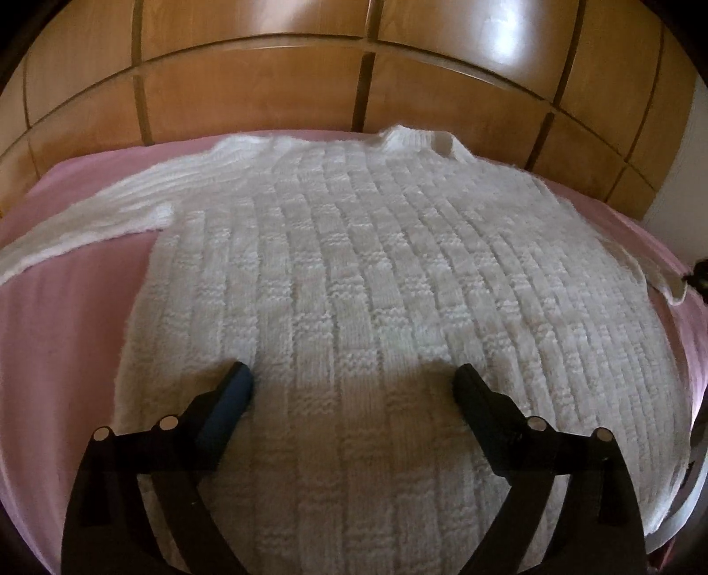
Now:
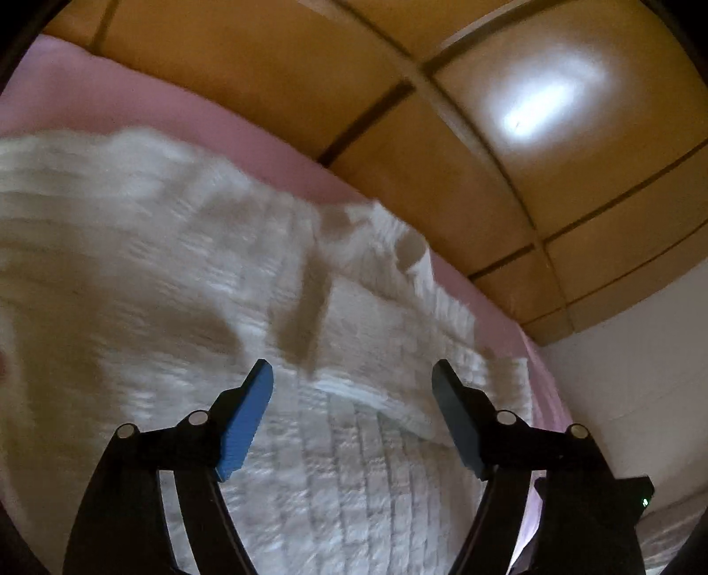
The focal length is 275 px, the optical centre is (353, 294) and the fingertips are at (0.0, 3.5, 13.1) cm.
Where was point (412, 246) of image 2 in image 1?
[442, 140]
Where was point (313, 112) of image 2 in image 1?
[329, 103]
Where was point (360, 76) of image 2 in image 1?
[341, 67]
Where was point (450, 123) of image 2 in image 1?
[424, 60]
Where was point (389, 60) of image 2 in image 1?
[348, 47]
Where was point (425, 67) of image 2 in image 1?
[370, 37]
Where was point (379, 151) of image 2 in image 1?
[387, 103]
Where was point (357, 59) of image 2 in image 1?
[331, 58]
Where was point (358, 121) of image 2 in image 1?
[360, 93]
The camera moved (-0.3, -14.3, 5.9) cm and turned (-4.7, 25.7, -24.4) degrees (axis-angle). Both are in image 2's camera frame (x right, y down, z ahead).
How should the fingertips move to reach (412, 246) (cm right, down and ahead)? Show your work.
Match in image 1: (442, 140)
Lens distortion: too large to triangulate
Depth ~ 25.7 cm
Right of the camera ~ 5.7 cm
Down from the camera ~ -4.7 cm
From the fingertips = (right, down, depth) - fingertips = (5.7, -4.7, 25.7) - (0.0, 3.5, 13.1) = (5.7, -8.2, 12.6) cm
Would closing now pinch that exact spot? no
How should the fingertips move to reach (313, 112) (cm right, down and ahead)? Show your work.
Match in image 1: (329, 103)
Lens distortion: too large to triangulate
Depth ~ 23.4 cm
Right of the camera ~ -4.1 cm
Down from the camera ~ -18.8 cm
From the fingertips = (right, down, depth) - fingertips = (-4.1, -18.8, 23.4) - (0.0, 3.5, 13.1) = (-4.1, -22.3, 10.3) cm
Would closing now pinch that exact spot? no
